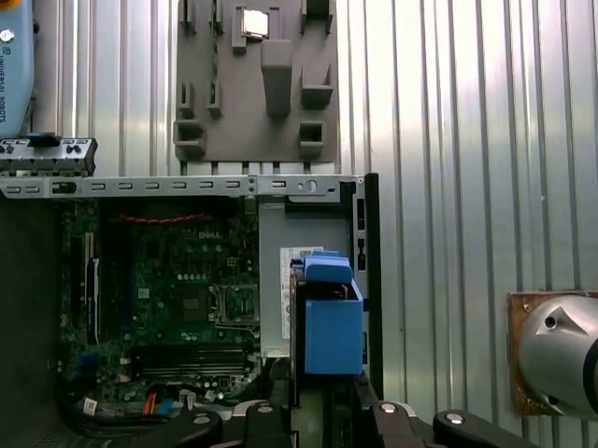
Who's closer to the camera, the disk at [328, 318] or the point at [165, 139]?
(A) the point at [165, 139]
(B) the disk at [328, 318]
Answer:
(B)
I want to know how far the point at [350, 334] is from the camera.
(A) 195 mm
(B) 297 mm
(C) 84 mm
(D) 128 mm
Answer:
(D)
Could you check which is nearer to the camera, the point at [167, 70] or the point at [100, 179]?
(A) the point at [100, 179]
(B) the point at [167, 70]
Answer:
(A)
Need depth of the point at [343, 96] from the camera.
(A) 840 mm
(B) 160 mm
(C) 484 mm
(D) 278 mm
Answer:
(C)
